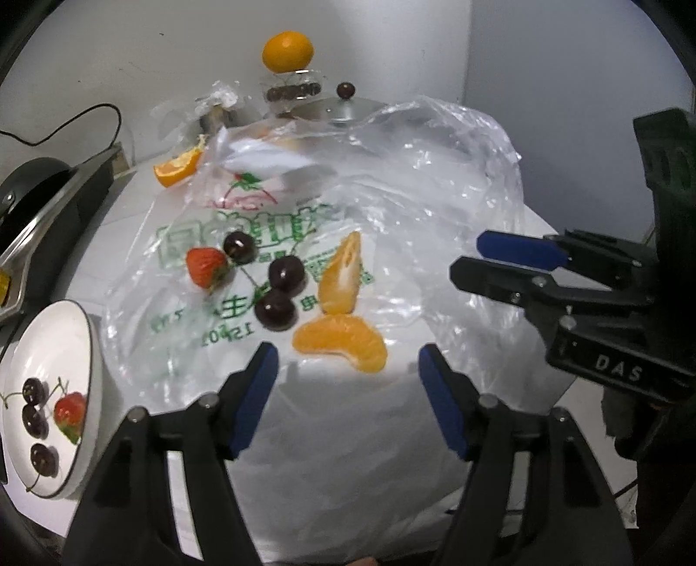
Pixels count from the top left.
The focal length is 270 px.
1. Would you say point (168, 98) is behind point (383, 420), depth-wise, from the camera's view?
yes
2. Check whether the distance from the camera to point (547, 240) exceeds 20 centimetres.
no
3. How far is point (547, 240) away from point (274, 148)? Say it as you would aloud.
twenty-one centimetres
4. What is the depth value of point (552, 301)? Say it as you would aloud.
eight centimetres
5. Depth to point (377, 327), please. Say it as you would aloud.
eighteen centimetres
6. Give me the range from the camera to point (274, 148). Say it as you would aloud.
nineteen centimetres
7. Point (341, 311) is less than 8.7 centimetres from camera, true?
no
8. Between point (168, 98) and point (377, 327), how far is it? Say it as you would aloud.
sixty-three centimetres
